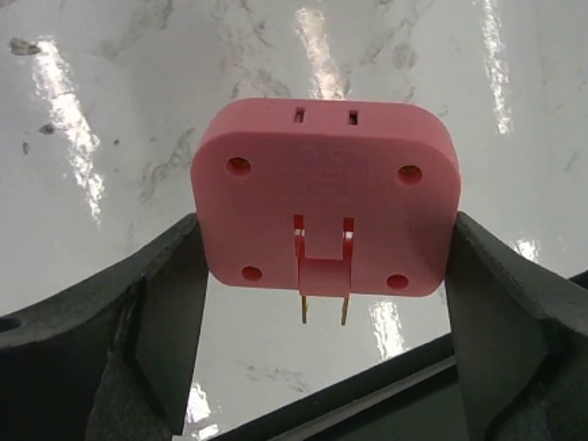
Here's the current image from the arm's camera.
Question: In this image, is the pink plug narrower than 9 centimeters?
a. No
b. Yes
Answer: b

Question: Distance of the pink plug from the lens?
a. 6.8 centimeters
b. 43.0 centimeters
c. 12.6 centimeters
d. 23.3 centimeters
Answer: c

